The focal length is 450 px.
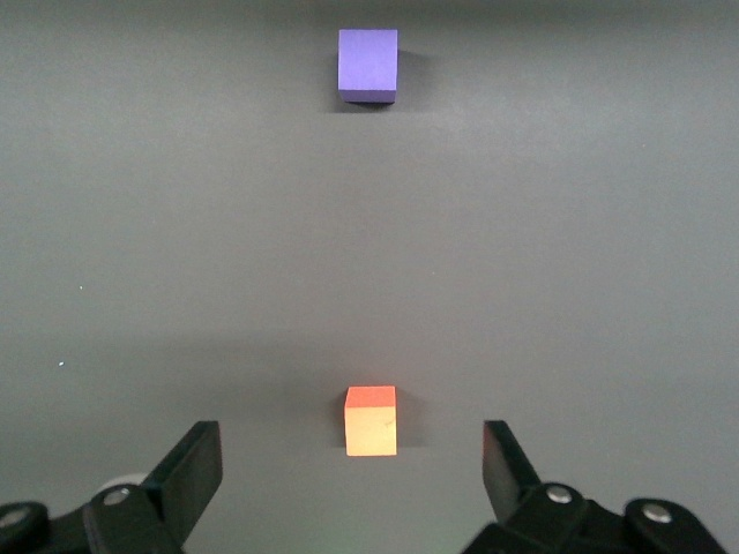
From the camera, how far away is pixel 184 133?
0.536 meters

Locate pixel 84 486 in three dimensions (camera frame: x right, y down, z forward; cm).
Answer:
(-40.4, 29.2, 62.2)

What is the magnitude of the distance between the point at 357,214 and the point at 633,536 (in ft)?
1.565

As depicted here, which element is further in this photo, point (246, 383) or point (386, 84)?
point (246, 383)

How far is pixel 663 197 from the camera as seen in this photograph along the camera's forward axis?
53.1 centimetres

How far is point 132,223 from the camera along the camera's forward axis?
0.557 meters

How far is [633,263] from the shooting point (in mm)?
546

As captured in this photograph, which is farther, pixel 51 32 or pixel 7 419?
pixel 7 419

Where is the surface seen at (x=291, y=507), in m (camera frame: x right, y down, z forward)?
(-0.113, 0.318, 0.618)

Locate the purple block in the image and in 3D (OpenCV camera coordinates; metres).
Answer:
(367, 65), at (-0.005, -0.224, 0.466)

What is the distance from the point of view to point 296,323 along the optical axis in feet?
1.878

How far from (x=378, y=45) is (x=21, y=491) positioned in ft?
2.481

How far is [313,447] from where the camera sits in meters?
0.601

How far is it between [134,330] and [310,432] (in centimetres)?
26.6

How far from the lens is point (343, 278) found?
56.0 centimetres

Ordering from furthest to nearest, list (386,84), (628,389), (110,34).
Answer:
(628,389)
(110,34)
(386,84)

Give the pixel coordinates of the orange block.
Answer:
(371, 421)

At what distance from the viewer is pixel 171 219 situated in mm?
554

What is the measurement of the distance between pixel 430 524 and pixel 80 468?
1.620 feet
